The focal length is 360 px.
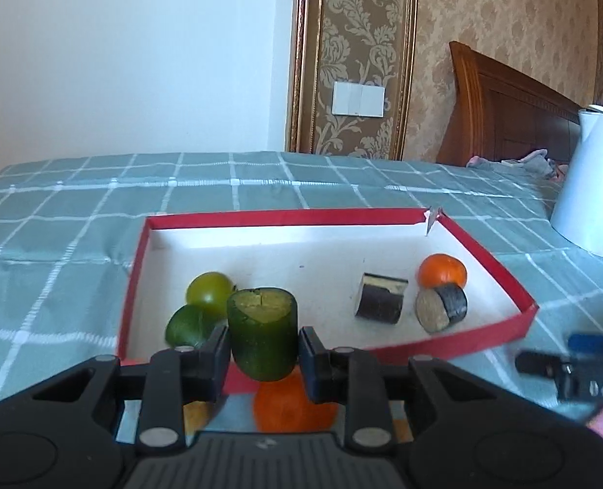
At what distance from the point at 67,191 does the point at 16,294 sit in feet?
0.822

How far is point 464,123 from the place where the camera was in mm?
1083

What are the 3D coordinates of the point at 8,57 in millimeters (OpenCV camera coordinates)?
(-647, -432, 534)

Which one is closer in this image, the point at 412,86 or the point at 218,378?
the point at 218,378

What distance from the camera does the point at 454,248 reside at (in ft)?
1.221

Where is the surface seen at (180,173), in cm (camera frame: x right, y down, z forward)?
(-18.4, -10.9, 53.0)

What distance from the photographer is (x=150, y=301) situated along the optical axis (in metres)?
0.260

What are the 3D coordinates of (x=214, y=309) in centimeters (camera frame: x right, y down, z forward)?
(-5.8, 4.3, 23.5)

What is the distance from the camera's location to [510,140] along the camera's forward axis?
124.1cm

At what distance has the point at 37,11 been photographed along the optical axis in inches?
20.49

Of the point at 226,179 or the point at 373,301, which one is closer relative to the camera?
the point at 373,301

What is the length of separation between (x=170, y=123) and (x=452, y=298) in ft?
2.535

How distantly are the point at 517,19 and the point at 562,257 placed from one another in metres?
1.398

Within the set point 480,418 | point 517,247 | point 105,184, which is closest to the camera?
point 480,418

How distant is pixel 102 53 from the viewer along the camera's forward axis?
65.0 cm

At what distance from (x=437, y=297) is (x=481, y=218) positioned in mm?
313

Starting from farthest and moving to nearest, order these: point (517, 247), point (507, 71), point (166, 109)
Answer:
point (507, 71) → point (166, 109) → point (517, 247)

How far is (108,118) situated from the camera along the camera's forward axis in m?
0.728

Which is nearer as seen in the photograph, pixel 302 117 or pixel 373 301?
pixel 373 301

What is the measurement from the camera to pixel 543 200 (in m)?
0.653

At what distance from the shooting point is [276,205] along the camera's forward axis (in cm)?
45.7

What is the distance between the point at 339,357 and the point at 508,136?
1.460 metres

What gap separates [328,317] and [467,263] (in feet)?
0.573
